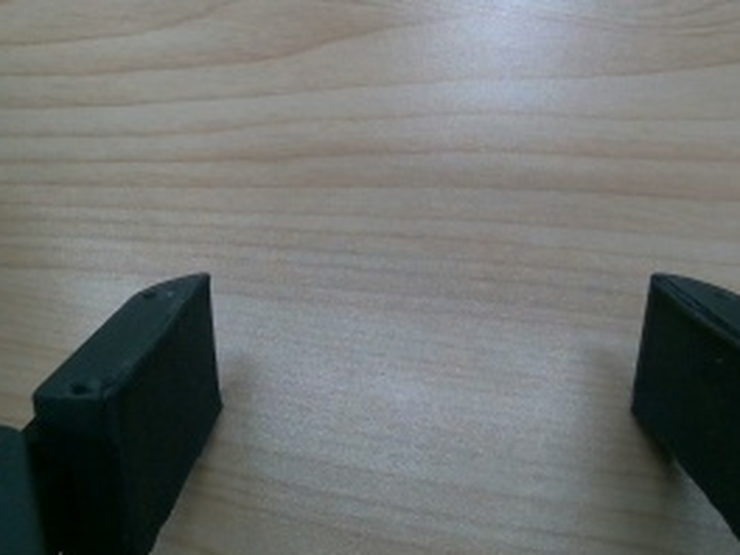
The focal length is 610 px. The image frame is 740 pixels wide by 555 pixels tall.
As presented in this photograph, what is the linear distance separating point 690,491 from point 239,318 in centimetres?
8.1

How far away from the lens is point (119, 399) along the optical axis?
0.205ft

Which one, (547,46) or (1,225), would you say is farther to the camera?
(547,46)

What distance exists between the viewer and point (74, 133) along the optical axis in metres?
0.135

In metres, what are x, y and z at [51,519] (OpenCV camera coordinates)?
(-0.033, 0.025, 0.062)

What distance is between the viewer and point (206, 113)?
0.451ft

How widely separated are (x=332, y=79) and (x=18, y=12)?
0.084 meters

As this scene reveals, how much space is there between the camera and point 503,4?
0.155 meters

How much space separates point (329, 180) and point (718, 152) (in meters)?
0.084

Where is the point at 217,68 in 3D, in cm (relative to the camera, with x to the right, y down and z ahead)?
(-3.6, -4.9, 14.4)

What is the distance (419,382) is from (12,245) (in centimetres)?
8.4

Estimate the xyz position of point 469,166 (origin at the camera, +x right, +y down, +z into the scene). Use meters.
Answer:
(0.021, -0.023, 0.129)

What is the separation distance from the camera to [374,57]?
14.6 centimetres

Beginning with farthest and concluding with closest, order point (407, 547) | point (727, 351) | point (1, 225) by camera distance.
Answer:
point (1, 225) → point (407, 547) → point (727, 351)

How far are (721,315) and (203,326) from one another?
0.222 ft

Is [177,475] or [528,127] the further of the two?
[528,127]

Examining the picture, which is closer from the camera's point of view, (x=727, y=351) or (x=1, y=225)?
(x=727, y=351)

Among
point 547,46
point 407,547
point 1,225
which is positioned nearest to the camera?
point 407,547

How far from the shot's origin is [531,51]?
0.146 meters

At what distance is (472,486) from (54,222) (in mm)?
95

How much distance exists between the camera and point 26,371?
0.354 ft

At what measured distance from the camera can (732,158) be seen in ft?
0.422

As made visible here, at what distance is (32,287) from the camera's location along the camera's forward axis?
0.116 meters
